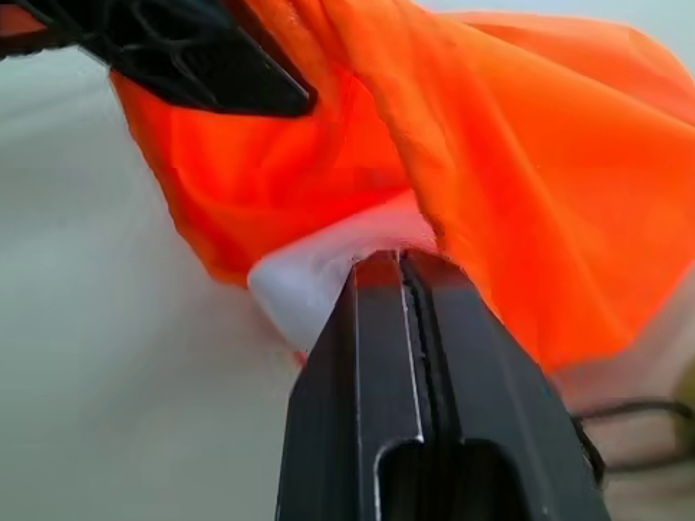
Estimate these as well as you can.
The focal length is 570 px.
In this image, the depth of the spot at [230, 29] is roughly 104 mm.
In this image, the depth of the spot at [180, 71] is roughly 111 mm.
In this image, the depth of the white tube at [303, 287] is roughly 115 mm.
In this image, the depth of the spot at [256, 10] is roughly 106 mm.
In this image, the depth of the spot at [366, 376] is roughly 64 mm.
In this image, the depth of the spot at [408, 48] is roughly 109 mm.
